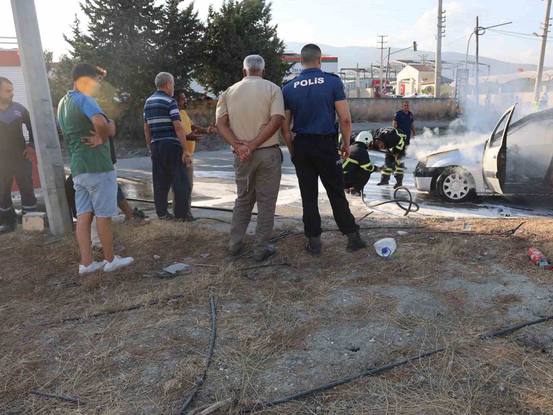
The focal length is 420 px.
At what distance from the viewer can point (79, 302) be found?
11.3 ft

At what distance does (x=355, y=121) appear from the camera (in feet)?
93.0

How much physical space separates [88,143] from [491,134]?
20.6 ft

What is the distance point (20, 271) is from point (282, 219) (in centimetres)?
310

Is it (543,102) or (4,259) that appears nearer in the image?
(4,259)

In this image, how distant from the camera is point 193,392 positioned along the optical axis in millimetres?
2194

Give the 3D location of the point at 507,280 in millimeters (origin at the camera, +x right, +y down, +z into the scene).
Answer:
(1913, 608, 3465)

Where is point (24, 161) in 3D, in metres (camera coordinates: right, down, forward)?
(-3.36, -0.61, 5.67)

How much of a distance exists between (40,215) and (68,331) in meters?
3.09

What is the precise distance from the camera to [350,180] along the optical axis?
6.46 metres

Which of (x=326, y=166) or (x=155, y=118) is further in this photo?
(x=155, y=118)

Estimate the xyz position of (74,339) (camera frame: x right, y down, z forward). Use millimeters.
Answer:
(-1337, 875, 2811)

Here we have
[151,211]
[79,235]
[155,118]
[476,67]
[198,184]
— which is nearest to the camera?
[79,235]

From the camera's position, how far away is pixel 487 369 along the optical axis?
230cm

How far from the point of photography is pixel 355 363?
7.92 ft

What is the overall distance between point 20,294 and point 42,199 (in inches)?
206

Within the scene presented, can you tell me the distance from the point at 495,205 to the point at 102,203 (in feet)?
20.4

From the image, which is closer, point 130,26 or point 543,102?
point 130,26

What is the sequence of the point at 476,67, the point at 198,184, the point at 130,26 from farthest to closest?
the point at 476,67 → the point at 130,26 → the point at 198,184

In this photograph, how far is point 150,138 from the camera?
5450mm

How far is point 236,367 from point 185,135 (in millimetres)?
3964

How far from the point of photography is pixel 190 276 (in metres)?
3.83

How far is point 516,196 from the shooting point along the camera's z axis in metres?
7.66
